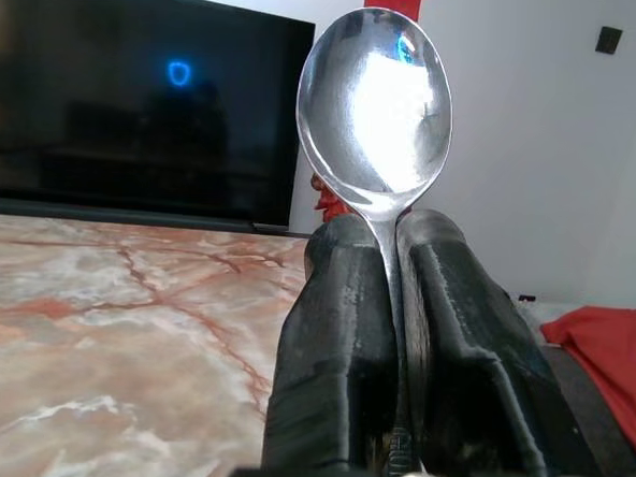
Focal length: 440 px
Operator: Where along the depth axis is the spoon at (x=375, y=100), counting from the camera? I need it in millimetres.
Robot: 111
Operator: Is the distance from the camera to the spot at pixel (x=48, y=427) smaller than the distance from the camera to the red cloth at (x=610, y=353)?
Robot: yes
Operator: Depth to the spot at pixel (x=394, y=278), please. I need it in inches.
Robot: 3.6
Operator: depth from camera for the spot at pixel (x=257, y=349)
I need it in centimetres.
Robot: 46.5
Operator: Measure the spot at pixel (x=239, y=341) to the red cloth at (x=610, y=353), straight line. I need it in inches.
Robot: 29.8
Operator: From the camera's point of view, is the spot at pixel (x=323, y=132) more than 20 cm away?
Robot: no
